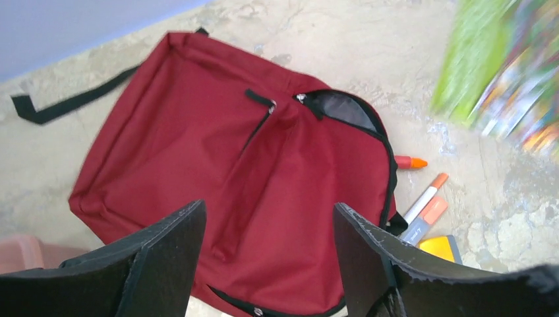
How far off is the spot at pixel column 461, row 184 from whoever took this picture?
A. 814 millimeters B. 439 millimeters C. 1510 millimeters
B.
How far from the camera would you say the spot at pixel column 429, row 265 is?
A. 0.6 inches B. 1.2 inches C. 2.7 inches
C.
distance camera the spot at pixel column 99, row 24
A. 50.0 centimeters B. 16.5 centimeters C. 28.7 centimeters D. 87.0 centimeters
A.
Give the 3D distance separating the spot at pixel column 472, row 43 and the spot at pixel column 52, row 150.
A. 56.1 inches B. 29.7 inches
B.
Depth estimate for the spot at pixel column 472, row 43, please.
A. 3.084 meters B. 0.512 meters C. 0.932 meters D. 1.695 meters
B.
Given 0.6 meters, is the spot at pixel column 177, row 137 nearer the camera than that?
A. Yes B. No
A.
